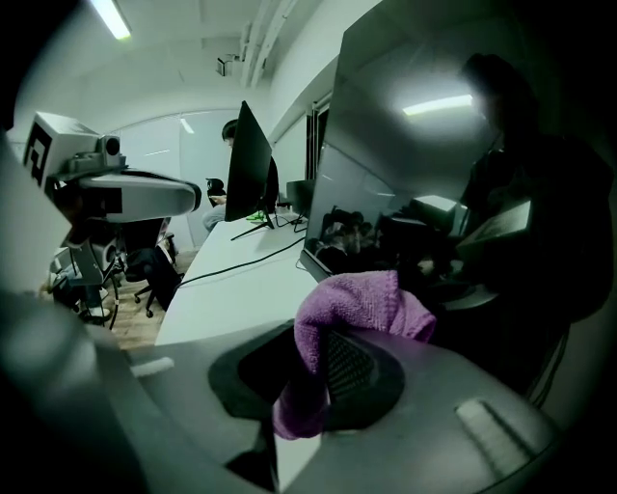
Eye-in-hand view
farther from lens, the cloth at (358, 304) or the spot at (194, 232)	the spot at (194, 232)
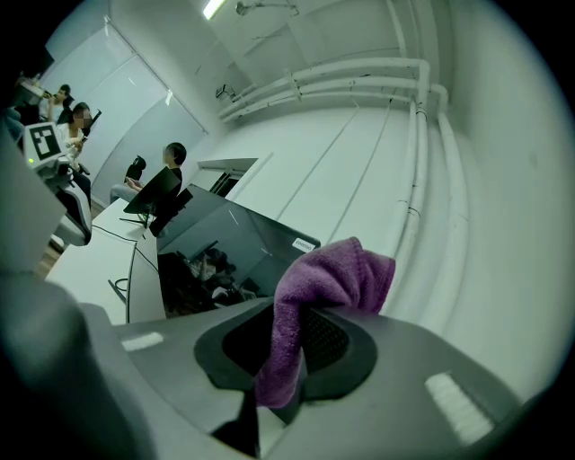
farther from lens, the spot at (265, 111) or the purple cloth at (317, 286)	the spot at (265, 111)
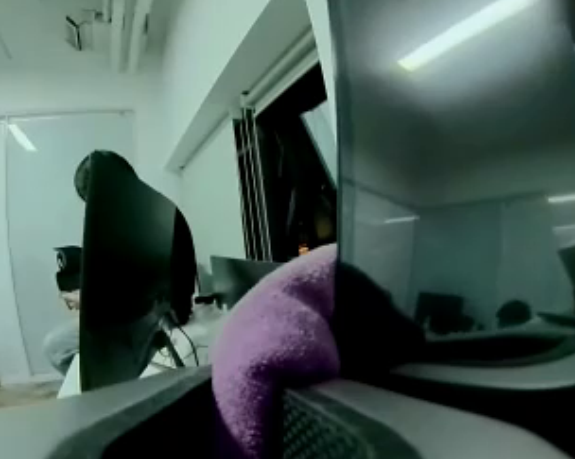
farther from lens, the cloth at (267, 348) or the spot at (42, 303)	the spot at (42, 303)
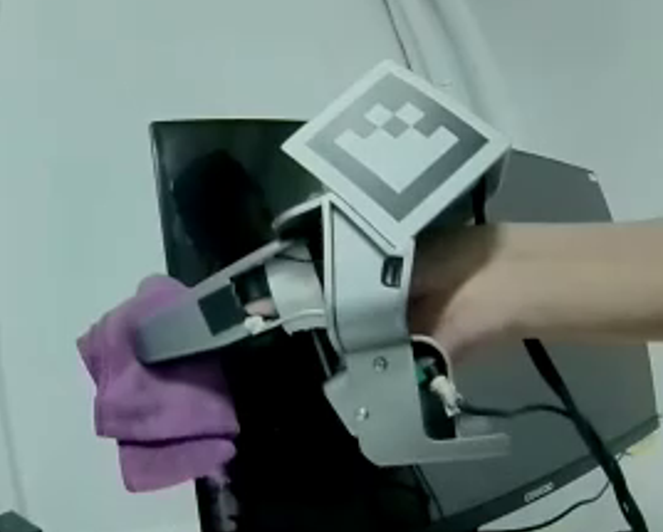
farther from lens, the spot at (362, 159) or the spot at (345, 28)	the spot at (345, 28)
